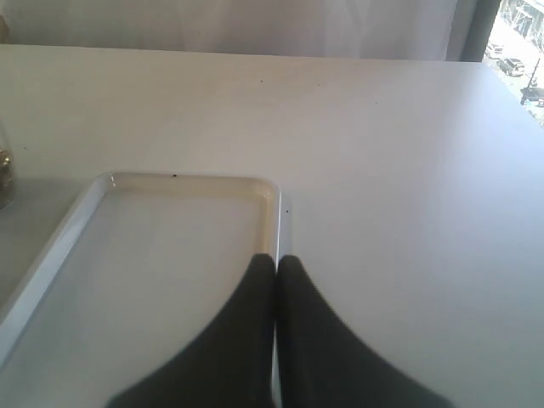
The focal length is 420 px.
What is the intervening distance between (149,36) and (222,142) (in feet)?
1.167

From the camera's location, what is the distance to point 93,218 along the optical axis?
0.383 meters

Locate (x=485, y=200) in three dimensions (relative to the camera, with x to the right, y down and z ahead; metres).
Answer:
(0.209, 0.013, 0.410)

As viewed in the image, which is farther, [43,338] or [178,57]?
[178,57]

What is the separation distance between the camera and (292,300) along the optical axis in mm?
90

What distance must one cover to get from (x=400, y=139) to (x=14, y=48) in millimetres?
692

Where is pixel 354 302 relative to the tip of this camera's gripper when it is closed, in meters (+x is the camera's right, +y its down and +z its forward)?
(0.060, 0.052, 0.190)

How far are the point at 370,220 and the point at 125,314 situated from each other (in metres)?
0.220

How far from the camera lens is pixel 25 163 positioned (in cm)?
45.3

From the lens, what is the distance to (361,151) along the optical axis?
0.481m

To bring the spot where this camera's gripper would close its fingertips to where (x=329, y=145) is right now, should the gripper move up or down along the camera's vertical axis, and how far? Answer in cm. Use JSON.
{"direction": "up", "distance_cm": 8.1}

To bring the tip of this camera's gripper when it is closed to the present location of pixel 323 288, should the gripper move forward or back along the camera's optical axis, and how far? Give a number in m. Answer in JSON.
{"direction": "forward", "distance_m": 0.200}

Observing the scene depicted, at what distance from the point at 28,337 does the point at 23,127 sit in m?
0.322

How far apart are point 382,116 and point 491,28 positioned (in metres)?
0.338

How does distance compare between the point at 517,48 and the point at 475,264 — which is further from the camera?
the point at 517,48

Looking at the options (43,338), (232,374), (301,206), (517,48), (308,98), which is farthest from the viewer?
(517,48)

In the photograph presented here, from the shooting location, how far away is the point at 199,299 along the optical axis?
0.311 m

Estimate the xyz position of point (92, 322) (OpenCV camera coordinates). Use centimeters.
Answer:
(-12.4, 9.5, 29.4)

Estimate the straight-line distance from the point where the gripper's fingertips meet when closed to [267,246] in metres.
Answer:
0.233

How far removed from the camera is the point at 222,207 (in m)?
0.397

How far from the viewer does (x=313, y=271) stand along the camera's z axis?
33.3 cm

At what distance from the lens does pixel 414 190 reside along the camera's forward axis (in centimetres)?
42.2

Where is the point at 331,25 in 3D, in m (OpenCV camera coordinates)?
(0.102, -0.270, 0.707)

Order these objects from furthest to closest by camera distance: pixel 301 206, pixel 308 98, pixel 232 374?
pixel 308 98 > pixel 301 206 > pixel 232 374

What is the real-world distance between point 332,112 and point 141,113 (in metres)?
0.253

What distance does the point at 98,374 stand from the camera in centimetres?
26.4

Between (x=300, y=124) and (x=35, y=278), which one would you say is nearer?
(x=35, y=278)
